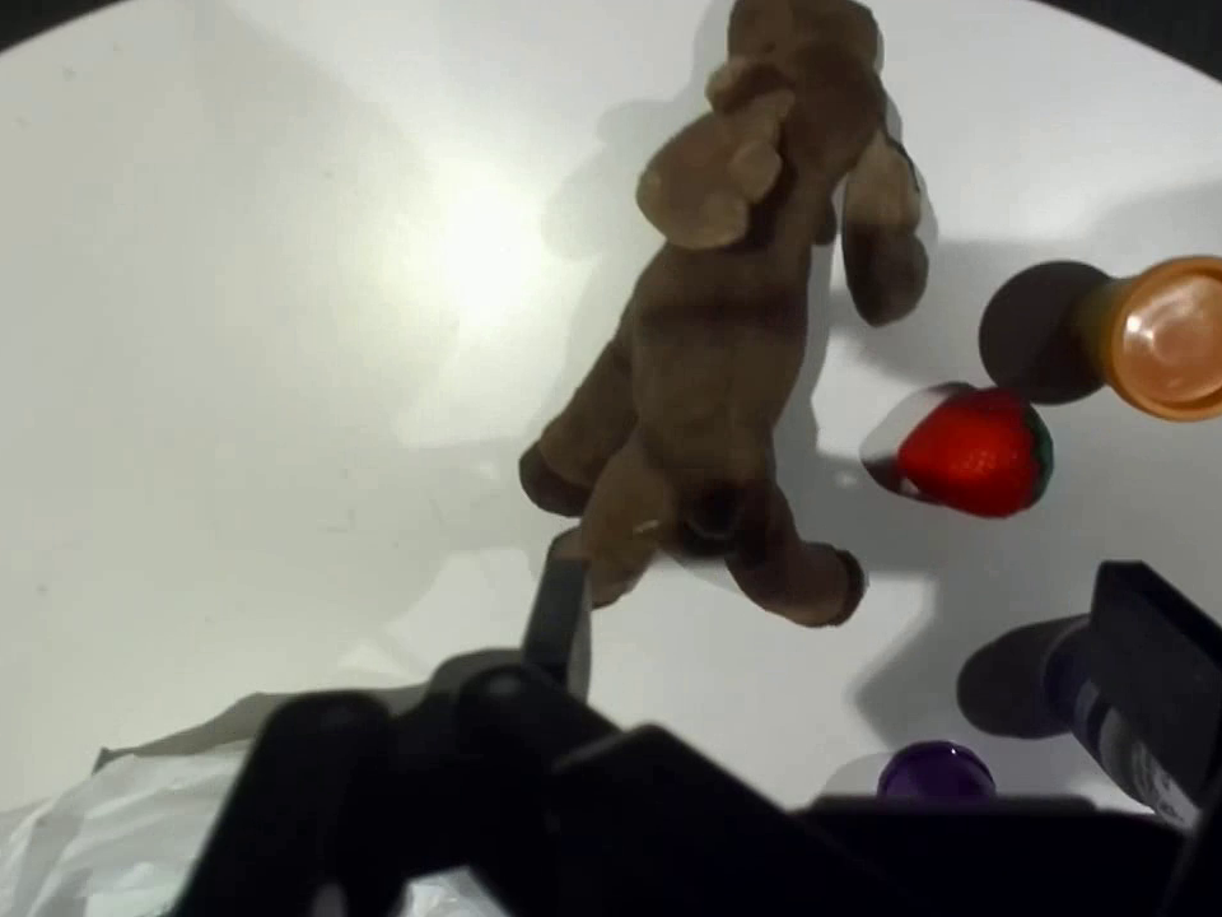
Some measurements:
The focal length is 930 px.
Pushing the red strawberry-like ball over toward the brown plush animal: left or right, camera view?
left
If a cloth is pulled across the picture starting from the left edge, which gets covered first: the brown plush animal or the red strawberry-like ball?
the brown plush animal
